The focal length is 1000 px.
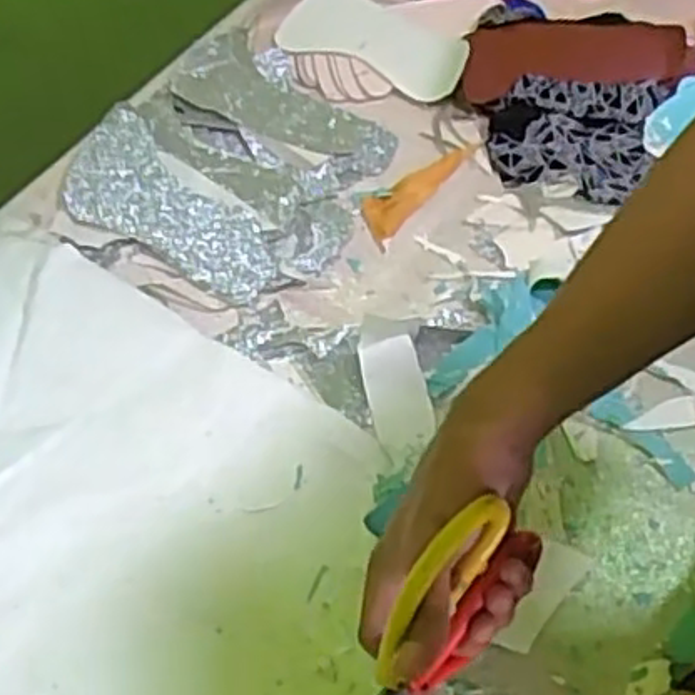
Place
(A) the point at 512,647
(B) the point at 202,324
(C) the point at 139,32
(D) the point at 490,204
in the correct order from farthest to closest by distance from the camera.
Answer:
(C) the point at 139,32 > (D) the point at 490,204 > (B) the point at 202,324 > (A) the point at 512,647

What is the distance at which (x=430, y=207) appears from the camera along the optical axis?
2.511 ft

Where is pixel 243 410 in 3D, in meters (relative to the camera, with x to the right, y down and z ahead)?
(-0.069, 0.041, 0.665)

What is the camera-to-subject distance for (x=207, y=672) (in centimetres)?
56.9

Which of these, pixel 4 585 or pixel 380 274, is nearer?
pixel 4 585

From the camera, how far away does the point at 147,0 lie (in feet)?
4.74

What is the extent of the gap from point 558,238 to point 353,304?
166mm

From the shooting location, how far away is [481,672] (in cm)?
57.6

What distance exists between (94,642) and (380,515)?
0.18m

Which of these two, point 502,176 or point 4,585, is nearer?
point 4,585

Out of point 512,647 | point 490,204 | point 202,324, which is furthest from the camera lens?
point 490,204

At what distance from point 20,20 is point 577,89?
85.1 centimetres

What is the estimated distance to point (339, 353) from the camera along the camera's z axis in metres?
0.69

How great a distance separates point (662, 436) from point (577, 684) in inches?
7.14

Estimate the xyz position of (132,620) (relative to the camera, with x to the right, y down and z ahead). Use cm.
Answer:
(-12.5, 15.9, 58.7)

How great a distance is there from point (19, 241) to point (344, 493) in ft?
0.98

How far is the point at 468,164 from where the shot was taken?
0.79 meters

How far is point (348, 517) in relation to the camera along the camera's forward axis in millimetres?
614

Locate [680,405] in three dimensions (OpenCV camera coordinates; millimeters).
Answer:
(229, 40, 684)

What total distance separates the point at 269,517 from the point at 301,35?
1.373ft

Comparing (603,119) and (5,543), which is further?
(603,119)

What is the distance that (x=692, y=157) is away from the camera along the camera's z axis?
16.18 inches

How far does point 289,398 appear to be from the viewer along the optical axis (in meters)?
0.67
